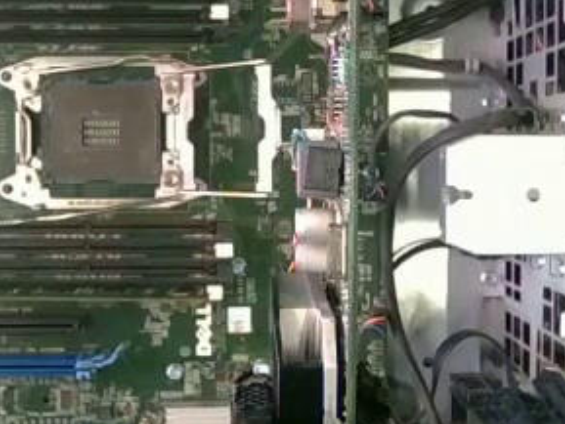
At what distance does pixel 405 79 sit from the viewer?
1.308 ft

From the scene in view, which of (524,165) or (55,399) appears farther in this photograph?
(55,399)

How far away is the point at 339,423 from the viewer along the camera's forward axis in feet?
0.438

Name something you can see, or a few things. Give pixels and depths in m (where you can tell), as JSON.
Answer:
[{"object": "motherboard", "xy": [45, 284], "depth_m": 0.384}, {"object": "gpu", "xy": [329, 198]}]

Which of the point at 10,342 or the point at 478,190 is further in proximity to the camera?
the point at 10,342

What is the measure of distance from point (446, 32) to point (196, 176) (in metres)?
0.154

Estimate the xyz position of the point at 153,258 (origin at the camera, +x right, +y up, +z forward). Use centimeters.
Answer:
(-6.4, -2.3, 38.4)

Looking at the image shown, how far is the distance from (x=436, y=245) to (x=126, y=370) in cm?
17.0

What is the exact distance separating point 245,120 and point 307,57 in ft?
0.145

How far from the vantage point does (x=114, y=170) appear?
381mm

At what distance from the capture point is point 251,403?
141 millimetres

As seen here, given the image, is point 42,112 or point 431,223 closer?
point 42,112

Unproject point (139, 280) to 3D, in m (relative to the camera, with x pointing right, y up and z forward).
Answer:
(-0.071, -0.034, 0.385)

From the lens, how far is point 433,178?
0.400m

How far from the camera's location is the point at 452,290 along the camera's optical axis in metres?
0.409

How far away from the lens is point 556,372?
1.095 ft

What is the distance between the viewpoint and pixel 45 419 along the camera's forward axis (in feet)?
1.280

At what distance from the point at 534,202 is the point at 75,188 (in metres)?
0.217
